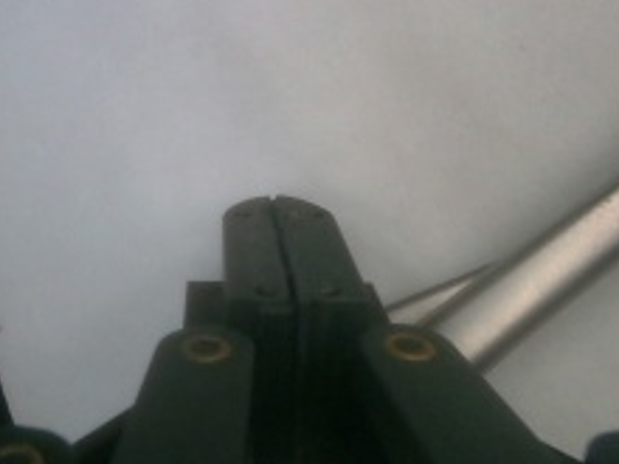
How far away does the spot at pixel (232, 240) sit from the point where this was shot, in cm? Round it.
~9 centimeters
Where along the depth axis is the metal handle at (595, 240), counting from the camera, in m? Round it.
~0.10 meters
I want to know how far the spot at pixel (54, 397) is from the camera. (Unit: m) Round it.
~0.11 meters
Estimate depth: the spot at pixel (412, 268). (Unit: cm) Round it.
~11 centimeters
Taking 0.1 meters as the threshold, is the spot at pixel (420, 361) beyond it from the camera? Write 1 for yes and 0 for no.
0
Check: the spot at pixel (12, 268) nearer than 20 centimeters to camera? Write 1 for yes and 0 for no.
1
